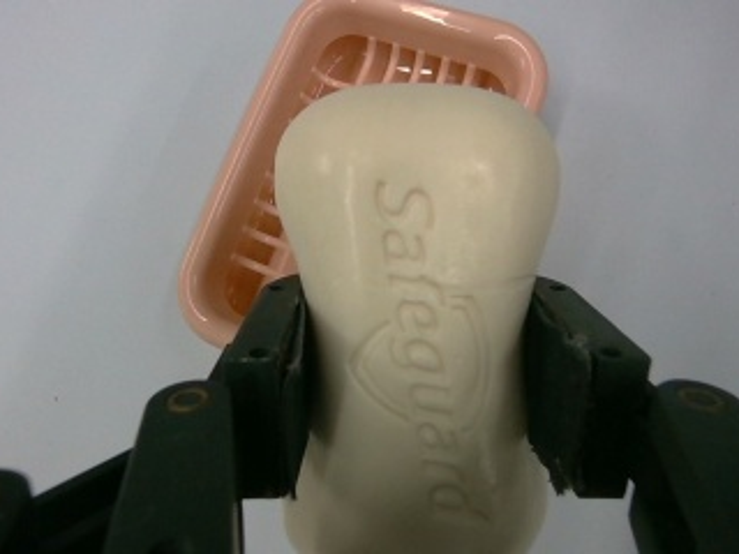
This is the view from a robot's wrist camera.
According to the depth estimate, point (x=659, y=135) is 17.1 cm from the camera.
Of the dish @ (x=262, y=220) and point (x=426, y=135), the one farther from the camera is the dish @ (x=262, y=220).
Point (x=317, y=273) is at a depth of 7.9 cm.
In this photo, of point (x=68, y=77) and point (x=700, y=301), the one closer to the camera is point (x=700, y=301).
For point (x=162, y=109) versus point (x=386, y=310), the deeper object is point (x=162, y=109).
